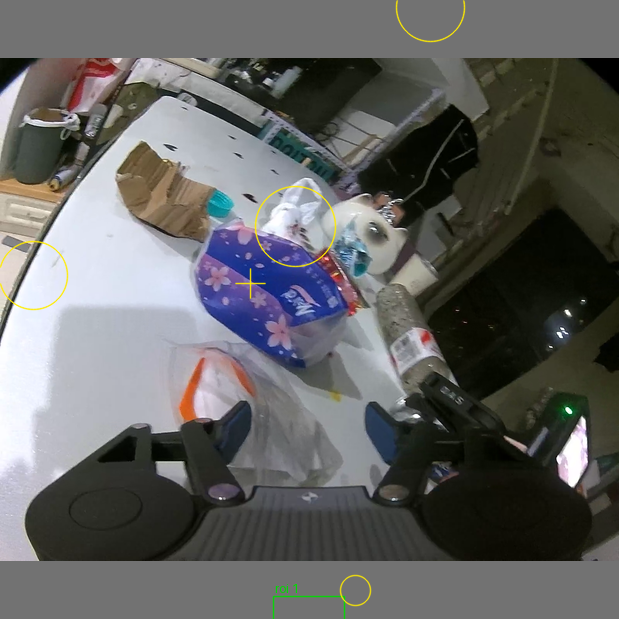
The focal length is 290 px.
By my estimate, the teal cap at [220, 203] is 30 cm from the camera.
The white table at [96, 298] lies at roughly 14 cm from the camera.
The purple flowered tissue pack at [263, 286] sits 20 cm from the camera.
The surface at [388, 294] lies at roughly 43 cm from the camera.
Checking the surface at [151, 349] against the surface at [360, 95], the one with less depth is the surface at [151, 349].
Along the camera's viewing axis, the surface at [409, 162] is 103 cm out.
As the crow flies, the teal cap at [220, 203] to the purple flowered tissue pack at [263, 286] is 18 cm.
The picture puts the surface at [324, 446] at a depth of 20 cm.
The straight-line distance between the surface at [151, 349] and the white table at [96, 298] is 5 cm.
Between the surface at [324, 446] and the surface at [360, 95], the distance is 164 cm.
